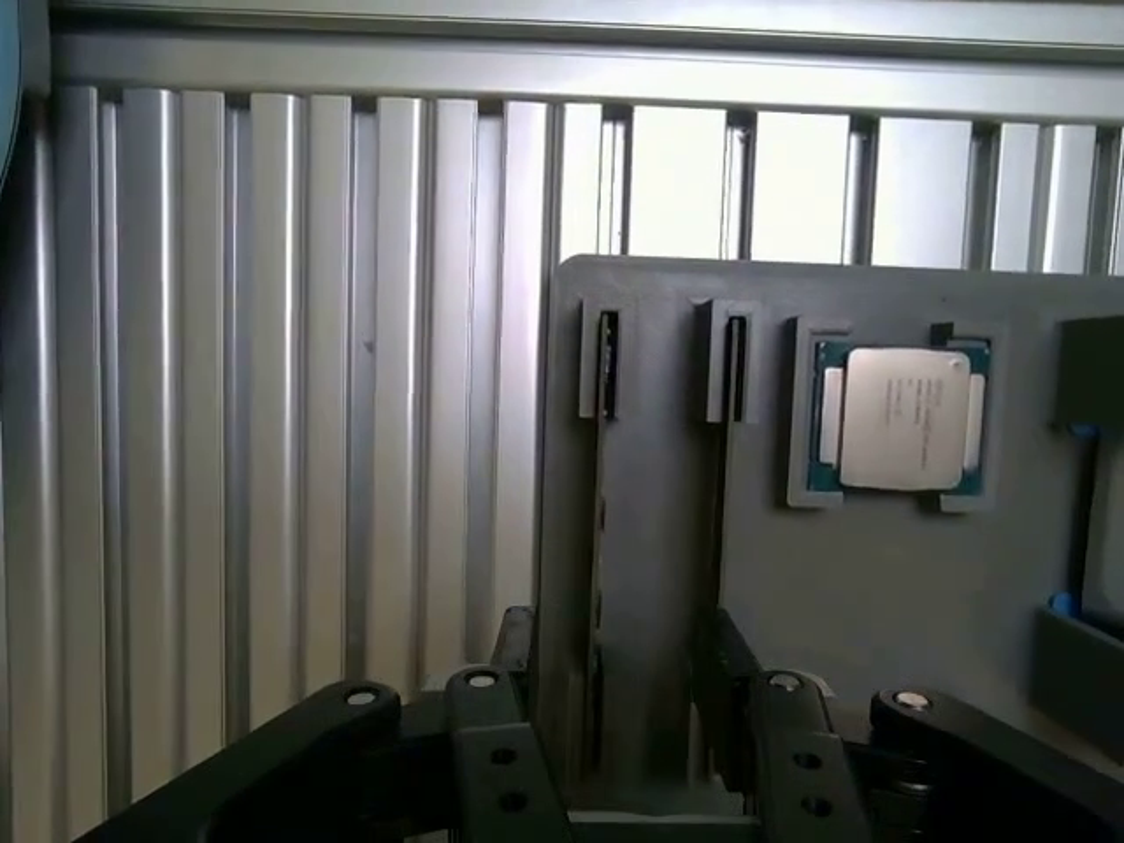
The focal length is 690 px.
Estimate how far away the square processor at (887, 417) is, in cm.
20.7
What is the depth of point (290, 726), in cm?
9.0
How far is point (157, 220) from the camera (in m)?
0.219
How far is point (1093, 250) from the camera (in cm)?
22.4
